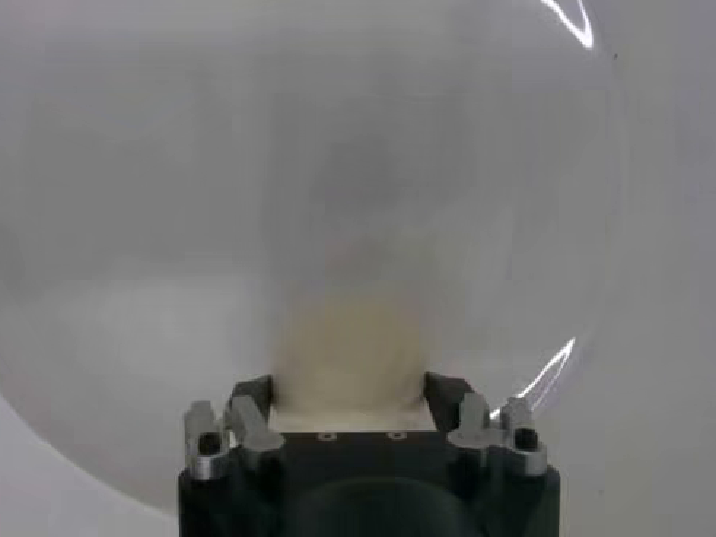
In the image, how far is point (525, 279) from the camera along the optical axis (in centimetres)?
25.6

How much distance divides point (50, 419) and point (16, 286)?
61mm

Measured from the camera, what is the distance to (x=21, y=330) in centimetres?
19.3

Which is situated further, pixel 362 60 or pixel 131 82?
pixel 362 60

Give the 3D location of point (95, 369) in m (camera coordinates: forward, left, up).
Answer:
(0.208, 0.119, -0.046)

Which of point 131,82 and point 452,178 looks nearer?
point 131,82

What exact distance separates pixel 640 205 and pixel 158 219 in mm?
258

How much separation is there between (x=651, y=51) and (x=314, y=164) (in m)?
0.196

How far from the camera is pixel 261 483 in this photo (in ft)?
0.452

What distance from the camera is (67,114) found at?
0.194 meters

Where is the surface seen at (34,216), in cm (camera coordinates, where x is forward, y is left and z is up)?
(19.2, 13.6, 2.2)

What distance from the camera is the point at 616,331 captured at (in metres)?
0.284

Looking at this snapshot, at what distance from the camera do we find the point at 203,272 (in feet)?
0.720

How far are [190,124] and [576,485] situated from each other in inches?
11.66

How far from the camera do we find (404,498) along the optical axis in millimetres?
131

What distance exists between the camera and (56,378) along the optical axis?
0.202m

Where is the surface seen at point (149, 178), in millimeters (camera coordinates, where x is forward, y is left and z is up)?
(207, 92, 40)

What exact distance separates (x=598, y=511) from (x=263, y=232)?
0.267m

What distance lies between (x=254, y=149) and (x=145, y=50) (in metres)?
0.061

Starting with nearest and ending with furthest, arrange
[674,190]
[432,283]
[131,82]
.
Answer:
[131,82], [432,283], [674,190]

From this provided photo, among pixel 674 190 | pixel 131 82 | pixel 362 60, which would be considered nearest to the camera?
pixel 131 82

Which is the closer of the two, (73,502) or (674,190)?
(73,502)

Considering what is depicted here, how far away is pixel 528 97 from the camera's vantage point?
0.795 ft
